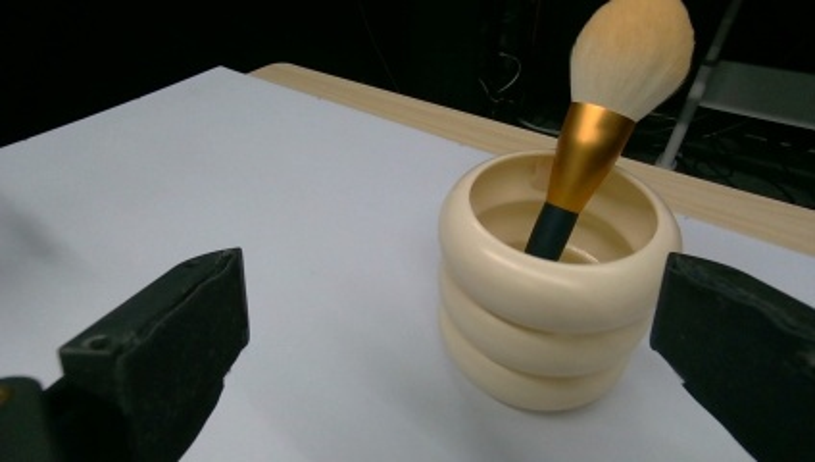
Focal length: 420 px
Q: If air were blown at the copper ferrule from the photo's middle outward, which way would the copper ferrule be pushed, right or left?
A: Right
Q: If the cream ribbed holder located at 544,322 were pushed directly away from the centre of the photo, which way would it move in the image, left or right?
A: Right
